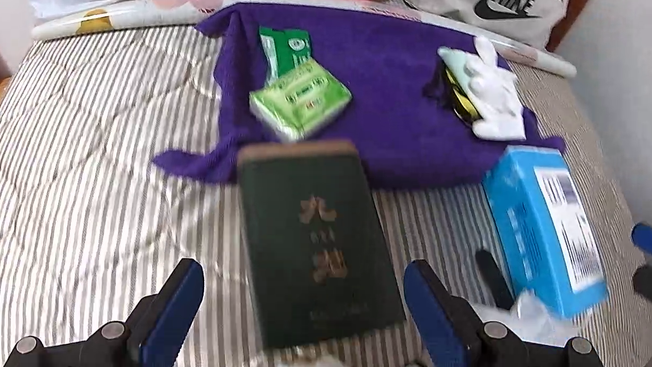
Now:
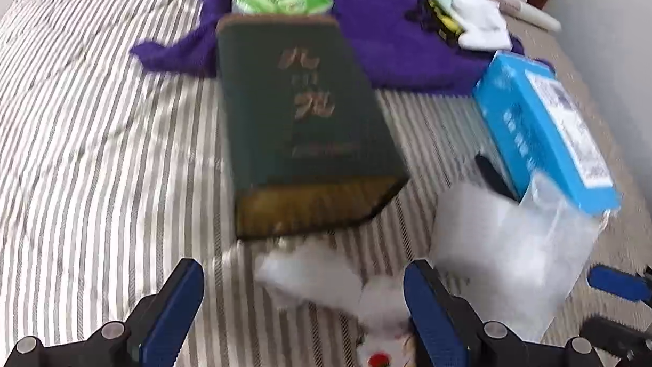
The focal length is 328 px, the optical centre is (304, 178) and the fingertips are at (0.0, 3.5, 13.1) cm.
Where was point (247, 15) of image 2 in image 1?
[266, 127]
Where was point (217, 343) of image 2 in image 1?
out of view
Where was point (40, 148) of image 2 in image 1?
[75, 250]
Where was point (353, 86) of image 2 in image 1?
[366, 238]
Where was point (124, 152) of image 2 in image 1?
[156, 264]
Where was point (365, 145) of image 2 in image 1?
[374, 305]
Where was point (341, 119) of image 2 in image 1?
[354, 279]
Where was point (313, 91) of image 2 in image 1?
[329, 250]
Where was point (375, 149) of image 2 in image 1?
[382, 306]
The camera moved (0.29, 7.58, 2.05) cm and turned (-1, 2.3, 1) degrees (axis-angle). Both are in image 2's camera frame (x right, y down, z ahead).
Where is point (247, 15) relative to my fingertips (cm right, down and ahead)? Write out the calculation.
Match in image 1: (266, 127)
Lens distortion: too large to triangulate
Depth ~ 17.7 cm
Right of the camera ~ -3.4 cm
Down from the camera ~ -9.8 cm
From the fingertips = (right, down, depth) - fingertips = (-3.4, -9.8, 17.7) - (0.0, 3.5, 13.1) = (-3.4, -13.3, 4.6) cm
Is that point where the fingertips would close? no
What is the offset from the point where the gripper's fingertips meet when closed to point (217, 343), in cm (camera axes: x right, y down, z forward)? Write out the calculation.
Match in image 1: out of view, so can't triangulate
Depth ~ 14.6 cm
Right of the camera ~ -4.4 cm
Down from the camera ~ 8.3 cm
From the fingertips = (right, down, depth) - fingertips = (-4.4, 8.3, 14.6) - (0.0, 3.5, 13.1) = (-4.4, 4.8, 1.5) cm
Is that point where the fingertips would close? no
